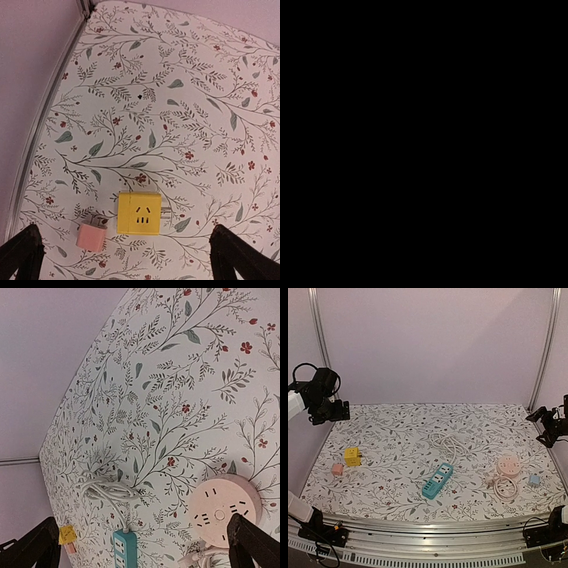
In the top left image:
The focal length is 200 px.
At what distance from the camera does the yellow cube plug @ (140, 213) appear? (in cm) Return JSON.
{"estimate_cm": 25.4}
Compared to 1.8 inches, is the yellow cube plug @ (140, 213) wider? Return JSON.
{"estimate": true}
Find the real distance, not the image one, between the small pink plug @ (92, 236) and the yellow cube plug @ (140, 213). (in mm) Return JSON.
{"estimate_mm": 91}
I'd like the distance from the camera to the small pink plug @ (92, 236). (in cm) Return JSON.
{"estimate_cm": 27.9}
